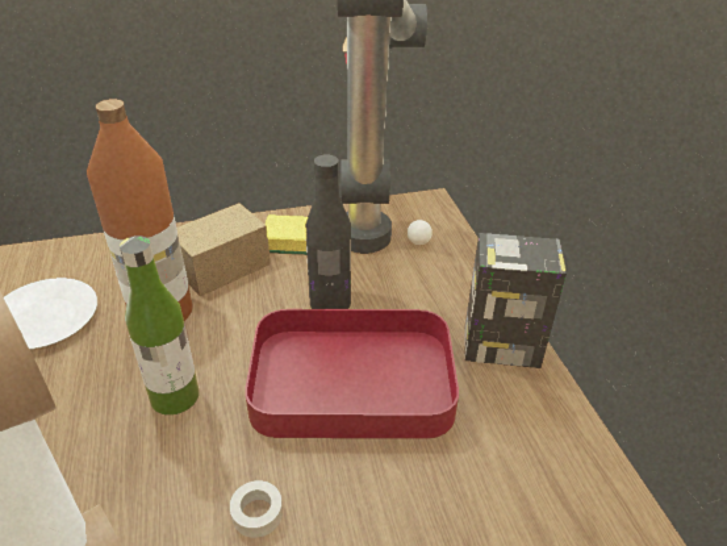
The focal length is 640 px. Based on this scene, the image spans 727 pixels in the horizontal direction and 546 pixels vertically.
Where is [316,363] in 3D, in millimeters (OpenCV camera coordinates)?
(-61, 117, 824)

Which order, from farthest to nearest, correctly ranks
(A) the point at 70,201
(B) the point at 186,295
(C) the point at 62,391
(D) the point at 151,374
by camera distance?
(A) the point at 70,201 → (B) the point at 186,295 → (C) the point at 62,391 → (D) the point at 151,374

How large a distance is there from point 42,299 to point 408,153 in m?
1.904

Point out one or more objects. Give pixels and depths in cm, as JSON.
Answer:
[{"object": "box", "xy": [222, 248], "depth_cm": 91.0}, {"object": "bottle", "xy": [136, 200], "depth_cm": 74.3}]

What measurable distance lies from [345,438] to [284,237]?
37.0 cm

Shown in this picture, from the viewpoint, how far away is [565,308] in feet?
6.193

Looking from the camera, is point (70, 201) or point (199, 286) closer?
point (199, 286)

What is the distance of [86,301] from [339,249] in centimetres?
37.7

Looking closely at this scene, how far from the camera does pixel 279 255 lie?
100.8cm

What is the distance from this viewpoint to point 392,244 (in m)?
1.036

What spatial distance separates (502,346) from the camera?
31.91 inches

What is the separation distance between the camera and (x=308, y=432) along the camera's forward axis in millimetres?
730

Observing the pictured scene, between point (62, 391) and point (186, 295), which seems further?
point (186, 295)

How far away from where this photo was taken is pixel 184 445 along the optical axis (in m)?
0.727

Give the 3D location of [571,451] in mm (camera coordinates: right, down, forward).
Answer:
(236, 203, 728)

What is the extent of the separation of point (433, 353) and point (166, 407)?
1.121 ft

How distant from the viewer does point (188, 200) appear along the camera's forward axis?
2327mm

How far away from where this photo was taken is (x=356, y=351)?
2.762ft
